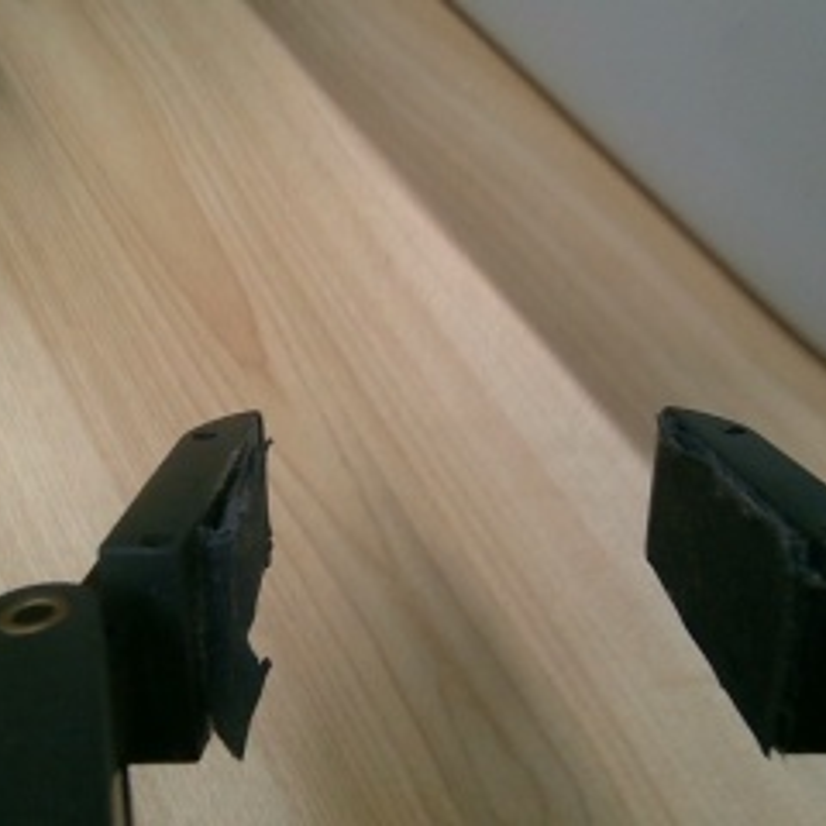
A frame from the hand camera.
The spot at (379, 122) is 0.0 cm above the work surface.
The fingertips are 4.2 cm off the work surface.
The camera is 14.8 cm above the work surface.
